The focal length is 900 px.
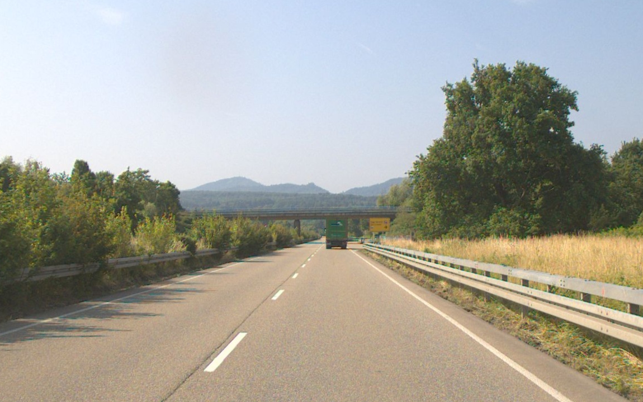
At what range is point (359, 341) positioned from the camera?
1360cm

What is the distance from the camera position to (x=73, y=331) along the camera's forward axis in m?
14.9

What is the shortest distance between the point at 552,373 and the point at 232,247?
54.0m

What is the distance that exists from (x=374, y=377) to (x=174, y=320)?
7.70 m

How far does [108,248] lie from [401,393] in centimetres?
1893

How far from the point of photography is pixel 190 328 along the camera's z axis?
1552 centimetres

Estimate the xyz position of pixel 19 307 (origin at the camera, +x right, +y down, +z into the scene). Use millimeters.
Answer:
(-6616, 2232, 19952)

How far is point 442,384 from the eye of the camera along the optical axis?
956 cm

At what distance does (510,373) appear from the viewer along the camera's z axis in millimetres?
10294

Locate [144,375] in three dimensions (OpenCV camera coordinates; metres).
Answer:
(-1.99, 1.87, 10.16)

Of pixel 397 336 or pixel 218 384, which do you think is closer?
pixel 218 384

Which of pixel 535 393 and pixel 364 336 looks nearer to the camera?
pixel 535 393

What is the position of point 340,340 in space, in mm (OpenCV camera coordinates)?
(290, 2028, 13754)

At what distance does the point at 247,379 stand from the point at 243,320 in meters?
7.23

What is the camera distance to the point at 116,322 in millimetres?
16417

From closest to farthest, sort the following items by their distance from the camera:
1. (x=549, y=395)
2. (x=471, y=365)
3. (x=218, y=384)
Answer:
(x=549, y=395) → (x=218, y=384) → (x=471, y=365)

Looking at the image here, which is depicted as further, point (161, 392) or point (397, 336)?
point (397, 336)

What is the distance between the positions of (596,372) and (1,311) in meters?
13.1

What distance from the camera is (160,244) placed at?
3616cm

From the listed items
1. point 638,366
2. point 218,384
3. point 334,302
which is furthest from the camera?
point 334,302

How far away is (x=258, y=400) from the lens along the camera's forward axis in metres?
8.59

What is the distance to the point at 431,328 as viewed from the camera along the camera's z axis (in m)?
15.6

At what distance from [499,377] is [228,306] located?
10975mm
